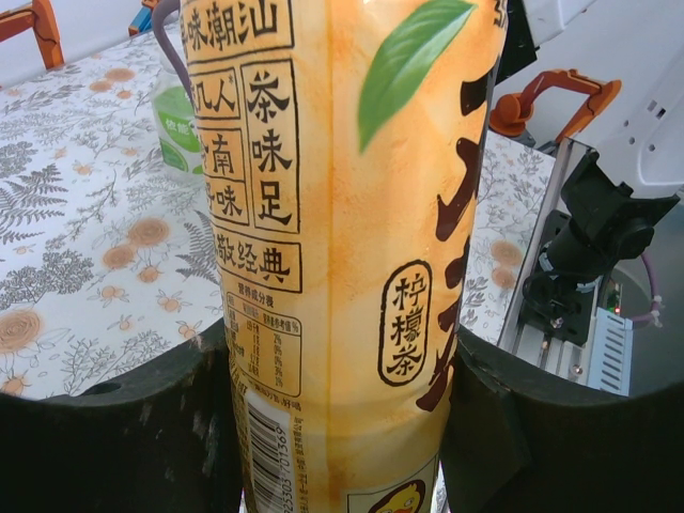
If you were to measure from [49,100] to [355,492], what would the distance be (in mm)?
670

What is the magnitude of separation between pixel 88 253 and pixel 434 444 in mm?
424

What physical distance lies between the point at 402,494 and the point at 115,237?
42.8cm

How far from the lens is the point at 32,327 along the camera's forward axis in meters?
0.361

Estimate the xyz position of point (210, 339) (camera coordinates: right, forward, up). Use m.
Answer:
(-0.031, 0.100, -0.020)

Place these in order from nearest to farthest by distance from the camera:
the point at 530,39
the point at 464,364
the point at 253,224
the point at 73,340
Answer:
the point at 253,224, the point at 464,364, the point at 530,39, the point at 73,340

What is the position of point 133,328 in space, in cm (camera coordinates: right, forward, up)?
(-18.4, 37.4, -6.4)

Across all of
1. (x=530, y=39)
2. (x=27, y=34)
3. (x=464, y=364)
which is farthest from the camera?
(x=27, y=34)

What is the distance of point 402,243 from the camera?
67 millimetres

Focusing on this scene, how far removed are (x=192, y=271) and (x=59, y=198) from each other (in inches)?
7.16

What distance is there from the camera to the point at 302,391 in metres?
0.076

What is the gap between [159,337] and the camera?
372mm

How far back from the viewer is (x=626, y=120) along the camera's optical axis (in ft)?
1.171

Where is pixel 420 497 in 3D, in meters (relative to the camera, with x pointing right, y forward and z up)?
(0.019, 0.096, -0.056)

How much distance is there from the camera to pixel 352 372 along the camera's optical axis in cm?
7.3

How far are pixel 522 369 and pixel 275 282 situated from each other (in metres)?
0.054

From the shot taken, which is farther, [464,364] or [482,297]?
[482,297]

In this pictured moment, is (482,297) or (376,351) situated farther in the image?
(482,297)

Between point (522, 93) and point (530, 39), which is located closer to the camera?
point (530, 39)

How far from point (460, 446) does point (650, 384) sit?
0.442 meters

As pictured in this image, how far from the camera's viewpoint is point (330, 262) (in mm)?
66

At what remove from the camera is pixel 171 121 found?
1.404 ft

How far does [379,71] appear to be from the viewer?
56 mm
